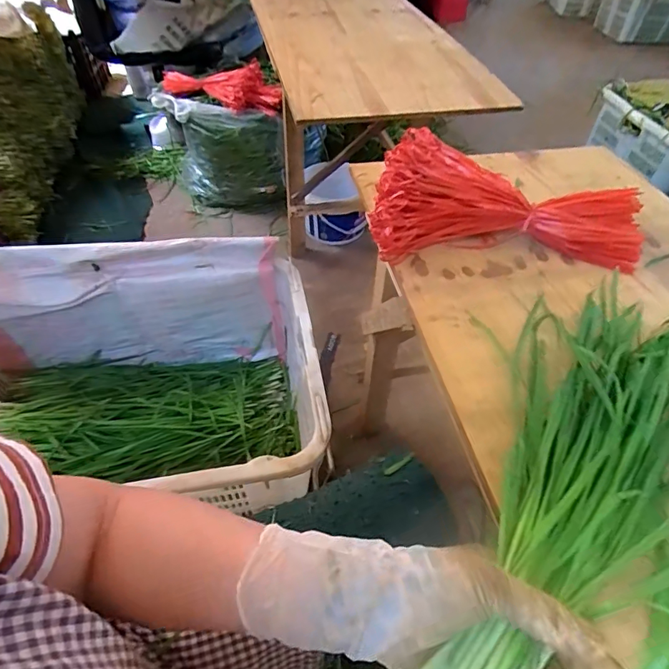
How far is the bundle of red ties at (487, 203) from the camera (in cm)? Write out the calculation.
Endpoints: (374, 196), (641, 206)
Actual span ~ 34.3 cm
Span in pixels = sqrt((641 - 374)**2 + (206 - 196)**2) = 267 px
Focal length ~ 450 px
Distance from the camera = focal length * actual span / span in pixels = 450 * 34.3 / 267 = 57.8 cm
